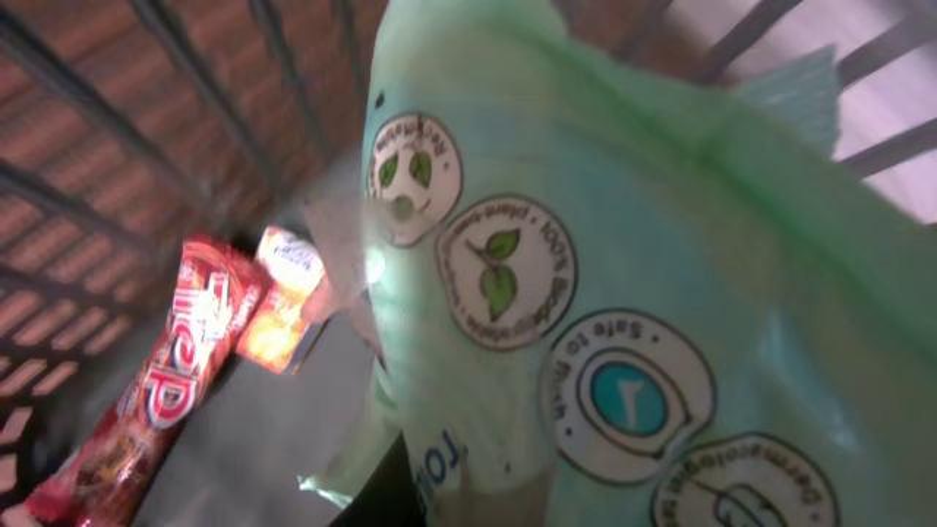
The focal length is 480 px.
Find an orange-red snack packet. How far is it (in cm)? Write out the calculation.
Pixel: (287, 256)
Edge pixels: (263, 366), (297, 235)
Apparent span = √((297 − 263)² + (366 − 235)²) = 135 px
Physical span ≈ 8.2 cm
Depth = focal length × physical span ÷ apparent span = 480 × 8.2 ÷ 135 = 29.2 cm
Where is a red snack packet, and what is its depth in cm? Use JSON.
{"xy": [90, 496], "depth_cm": 26.0}
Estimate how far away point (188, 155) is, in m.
0.215
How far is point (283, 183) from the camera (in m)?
0.293
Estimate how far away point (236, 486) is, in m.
0.289
